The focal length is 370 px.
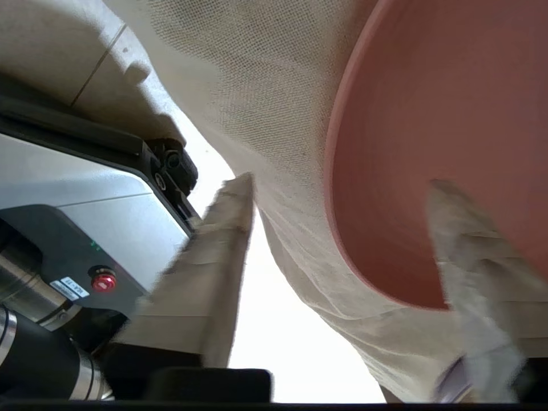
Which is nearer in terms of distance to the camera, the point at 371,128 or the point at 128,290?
the point at 371,128

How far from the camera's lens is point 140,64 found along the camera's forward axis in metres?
0.561

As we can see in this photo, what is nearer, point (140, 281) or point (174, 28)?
point (174, 28)

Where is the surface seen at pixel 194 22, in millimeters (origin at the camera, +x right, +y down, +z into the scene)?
(-24, -55, 114)

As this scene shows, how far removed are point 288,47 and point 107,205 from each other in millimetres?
344

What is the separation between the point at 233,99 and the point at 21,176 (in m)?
0.327

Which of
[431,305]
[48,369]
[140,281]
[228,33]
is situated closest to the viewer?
[228,33]

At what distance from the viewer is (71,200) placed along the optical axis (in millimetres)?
394

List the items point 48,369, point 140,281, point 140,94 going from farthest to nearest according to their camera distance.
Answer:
1. point 140,94
2. point 140,281
3. point 48,369

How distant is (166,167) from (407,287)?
0.377 m

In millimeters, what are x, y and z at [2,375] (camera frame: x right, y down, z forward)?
(-246, 155, 359)

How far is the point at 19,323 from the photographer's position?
15.53 inches

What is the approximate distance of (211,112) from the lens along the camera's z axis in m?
0.142

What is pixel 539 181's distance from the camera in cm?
17.1

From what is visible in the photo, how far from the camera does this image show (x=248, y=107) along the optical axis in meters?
0.130

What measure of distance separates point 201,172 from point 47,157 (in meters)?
0.329

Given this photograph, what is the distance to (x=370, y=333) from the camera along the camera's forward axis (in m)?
0.273

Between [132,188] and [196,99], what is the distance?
0.284 m

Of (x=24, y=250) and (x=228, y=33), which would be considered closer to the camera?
(x=228, y=33)

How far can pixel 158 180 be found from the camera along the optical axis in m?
0.424

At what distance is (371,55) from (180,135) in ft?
1.830

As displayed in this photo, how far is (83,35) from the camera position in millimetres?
524

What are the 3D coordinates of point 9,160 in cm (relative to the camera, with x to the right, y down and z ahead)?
(-24.0, -4.1, 36.2)
